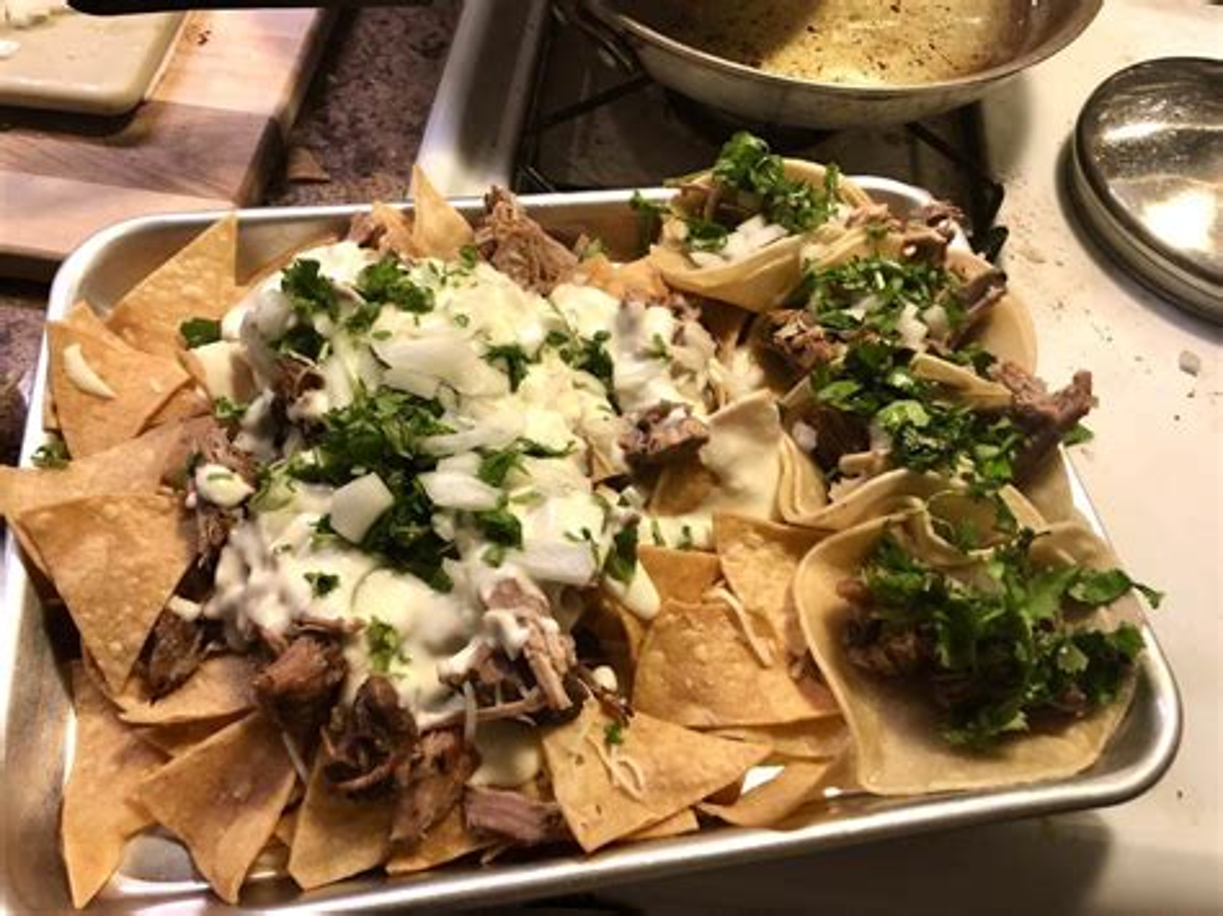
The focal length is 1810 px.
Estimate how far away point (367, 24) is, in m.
0.968
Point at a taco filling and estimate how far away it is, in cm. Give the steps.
Position in the image: (992, 636)
Opposite edges: (839, 594), (1133, 661)
Size in the image = sqrt((1133 - 839)**2 + (661 - 594)**2) = 302 px
Actual size ~ 11.1 cm
Distance = focal length * actual size / size in the image = 1810 * 11.1 / 302 = 66.5 cm
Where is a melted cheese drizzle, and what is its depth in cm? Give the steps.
Position in the image: (457, 491)
Opposite edges: (220, 568), (715, 362)
Size in the image = sqrt((715 - 220)**2 + (568 - 362)**2) = 536 px
Actual size ~ 20.0 cm
Distance = focal length * actual size / size in the image = 1810 * 20.0 / 536 = 67.5 cm
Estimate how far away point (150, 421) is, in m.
0.728
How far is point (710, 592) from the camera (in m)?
0.699
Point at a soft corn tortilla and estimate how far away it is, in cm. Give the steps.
Position in the image: (914, 716)
Opposite edges: (803, 625), (1095, 759)
Size in the image = sqrt((1095 - 803)**2 + (759 - 625)**2) = 321 px
Actual size ~ 11.8 cm
Distance = focal length * actual size / size in the image = 1810 * 11.8 / 321 = 66.5 cm
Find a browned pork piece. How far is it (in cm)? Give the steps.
Position in the image: (540, 638)
Opposite edges: (507, 579), (571, 705)
Size in the image = sqrt((571 - 507)**2 + (705 - 579)**2) = 141 px
Actual size ~ 5.0 cm
Distance = focal length * actual size / size in the image = 1810 * 5.0 / 141 = 64.2 cm
